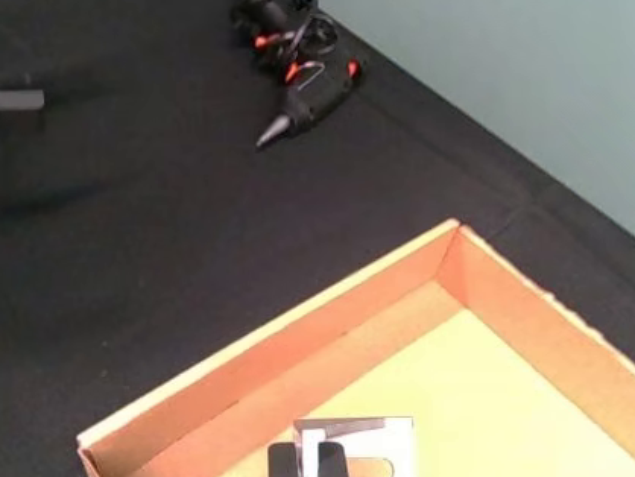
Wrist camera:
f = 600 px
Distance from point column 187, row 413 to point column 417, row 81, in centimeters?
My estimate is 32.1 cm.
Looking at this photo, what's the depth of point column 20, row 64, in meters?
It's 0.393 m away.
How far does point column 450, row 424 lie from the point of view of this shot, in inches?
Roughly 10.6 in.
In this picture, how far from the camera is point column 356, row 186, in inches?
Point column 356, row 186 sits about 14.6 in away.
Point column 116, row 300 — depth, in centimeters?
The depth is 28.1 cm.
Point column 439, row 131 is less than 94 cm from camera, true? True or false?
true
